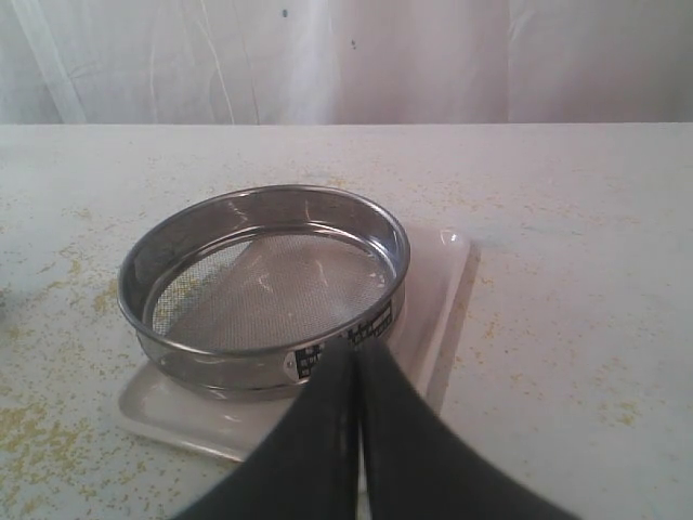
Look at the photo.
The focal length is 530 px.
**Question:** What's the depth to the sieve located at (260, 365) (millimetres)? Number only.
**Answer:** 308

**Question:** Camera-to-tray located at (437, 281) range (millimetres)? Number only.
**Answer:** 427

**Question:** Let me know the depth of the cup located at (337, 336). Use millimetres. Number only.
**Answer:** not in this picture

